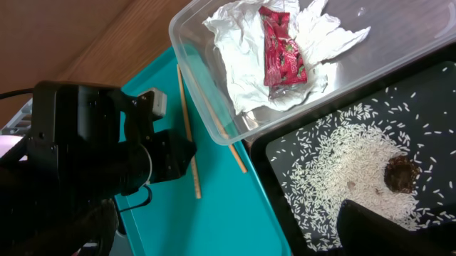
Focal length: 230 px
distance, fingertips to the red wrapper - 0.24 metres
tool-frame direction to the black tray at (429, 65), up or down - up
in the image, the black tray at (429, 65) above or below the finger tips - above
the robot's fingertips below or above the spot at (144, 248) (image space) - above
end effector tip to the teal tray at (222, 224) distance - 0.31 metres
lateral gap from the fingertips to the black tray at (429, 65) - 0.23 metres to the right
